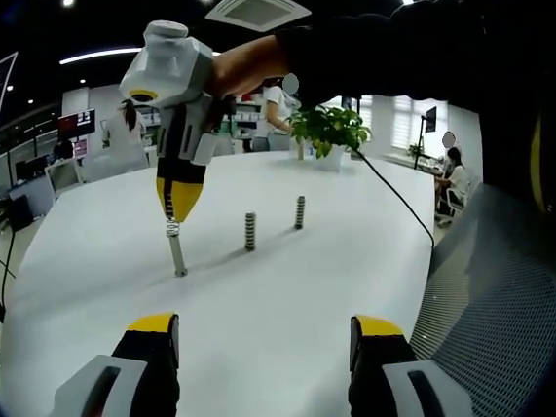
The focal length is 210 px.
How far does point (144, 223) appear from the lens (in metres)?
0.352

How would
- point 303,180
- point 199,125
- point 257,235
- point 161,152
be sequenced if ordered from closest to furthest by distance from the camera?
point 199,125, point 161,152, point 257,235, point 303,180

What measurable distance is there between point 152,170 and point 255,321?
3.160 feet

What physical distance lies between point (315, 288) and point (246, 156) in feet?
3.697

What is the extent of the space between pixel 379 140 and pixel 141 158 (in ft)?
17.487

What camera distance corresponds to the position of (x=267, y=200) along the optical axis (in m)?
0.500

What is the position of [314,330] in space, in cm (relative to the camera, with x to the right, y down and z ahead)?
(3.6, 11.5, 17.0)

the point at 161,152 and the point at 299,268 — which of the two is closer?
the point at 161,152

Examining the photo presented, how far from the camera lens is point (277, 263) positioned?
0.270 meters

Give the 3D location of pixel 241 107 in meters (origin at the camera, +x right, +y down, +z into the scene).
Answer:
(-1.039, -3.023, 5.575)

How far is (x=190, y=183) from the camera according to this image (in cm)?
18.6

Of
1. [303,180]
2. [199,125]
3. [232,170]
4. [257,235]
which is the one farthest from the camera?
[232,170]

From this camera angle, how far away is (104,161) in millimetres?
857

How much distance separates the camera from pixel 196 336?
0.497ft

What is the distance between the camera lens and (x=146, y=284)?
0.665 feet

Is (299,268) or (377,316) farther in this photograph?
(299,268)

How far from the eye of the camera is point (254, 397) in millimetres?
104

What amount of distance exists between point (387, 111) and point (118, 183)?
5.915 metres

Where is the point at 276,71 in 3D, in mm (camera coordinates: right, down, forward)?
(-1, -153, 194)

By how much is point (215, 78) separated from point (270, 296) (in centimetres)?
23.2

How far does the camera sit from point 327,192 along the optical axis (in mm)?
595

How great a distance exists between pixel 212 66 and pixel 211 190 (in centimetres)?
43.4

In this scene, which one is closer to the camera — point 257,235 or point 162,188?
point 162,188
